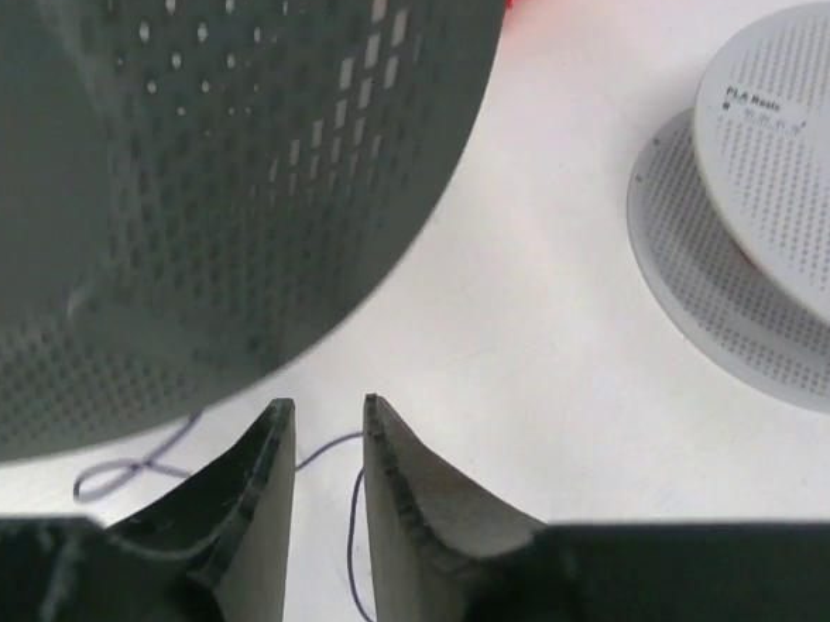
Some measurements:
With columns numbered from the right edge, is the column shift that would bring the disc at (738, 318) to the centre negative or positive?
Positive

A hand reaching in from which edge of the photo is less likely to knock the spool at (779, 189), right or left?
Left

Would you be wrong to say the disc is in neither the centre nor the right of the picture?
Yes

